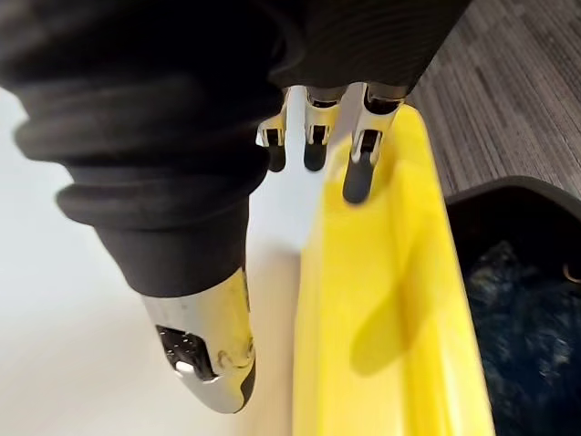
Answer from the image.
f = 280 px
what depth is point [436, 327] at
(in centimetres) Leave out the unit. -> 12.5
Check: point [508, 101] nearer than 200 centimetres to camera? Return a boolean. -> True
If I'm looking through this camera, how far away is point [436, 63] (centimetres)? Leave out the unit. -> 81.5
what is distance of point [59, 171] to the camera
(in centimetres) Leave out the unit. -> 32.6
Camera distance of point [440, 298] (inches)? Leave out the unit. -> 5.1
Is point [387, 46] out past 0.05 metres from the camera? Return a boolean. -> True
